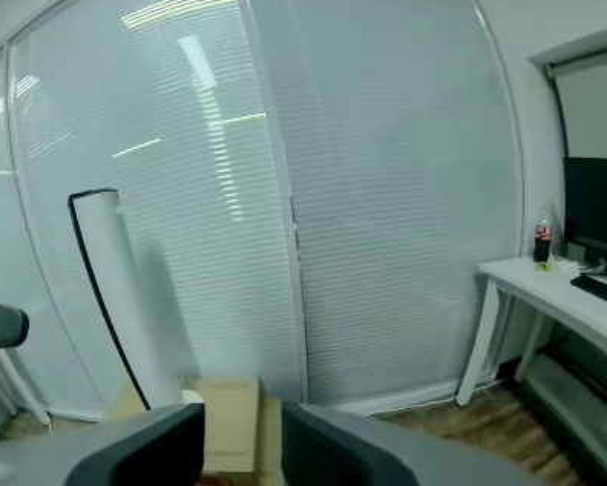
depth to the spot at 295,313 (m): 0.893
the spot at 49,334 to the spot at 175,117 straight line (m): 1.261
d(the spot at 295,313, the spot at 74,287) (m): 0.999
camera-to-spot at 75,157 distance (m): 0.640
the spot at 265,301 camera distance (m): 0.879
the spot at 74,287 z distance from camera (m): 0.694
